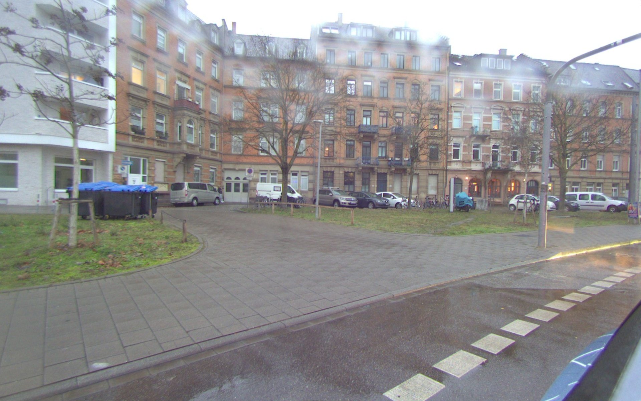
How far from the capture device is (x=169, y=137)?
29633 mm

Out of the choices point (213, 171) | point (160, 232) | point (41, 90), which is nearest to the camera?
point (41, 90)

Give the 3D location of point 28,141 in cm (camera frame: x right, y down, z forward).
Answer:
(-1809, -332, 2081)

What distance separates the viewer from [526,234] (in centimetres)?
1241

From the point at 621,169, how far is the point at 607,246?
4371cm

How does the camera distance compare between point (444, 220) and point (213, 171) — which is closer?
point (444, 220)

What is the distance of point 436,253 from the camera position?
8.12 m

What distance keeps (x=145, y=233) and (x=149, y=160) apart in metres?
19.9

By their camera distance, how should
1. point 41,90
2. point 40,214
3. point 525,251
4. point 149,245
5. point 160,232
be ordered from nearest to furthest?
point 41,90 → point 149,245 → point 525,251 → point 160,232 → point 40,214

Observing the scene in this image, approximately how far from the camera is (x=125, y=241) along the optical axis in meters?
8.32

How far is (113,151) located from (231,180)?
13.9m

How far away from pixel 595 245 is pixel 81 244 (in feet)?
47.6

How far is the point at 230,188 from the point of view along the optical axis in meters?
37.4

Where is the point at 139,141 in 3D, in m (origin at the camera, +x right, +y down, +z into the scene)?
(-14.28, -4.26, 26.75)

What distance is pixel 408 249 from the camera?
8606mm

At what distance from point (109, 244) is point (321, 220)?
910cm

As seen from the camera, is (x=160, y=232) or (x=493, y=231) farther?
(x=493, y=231)

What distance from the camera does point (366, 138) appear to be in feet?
127

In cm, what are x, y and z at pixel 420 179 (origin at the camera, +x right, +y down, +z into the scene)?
(1250, -200, 3956)

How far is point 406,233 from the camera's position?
36.4 feet

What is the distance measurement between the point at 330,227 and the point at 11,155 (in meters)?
24.3

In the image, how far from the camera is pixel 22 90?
5.74 meters

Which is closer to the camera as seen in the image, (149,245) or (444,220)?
(149,245)
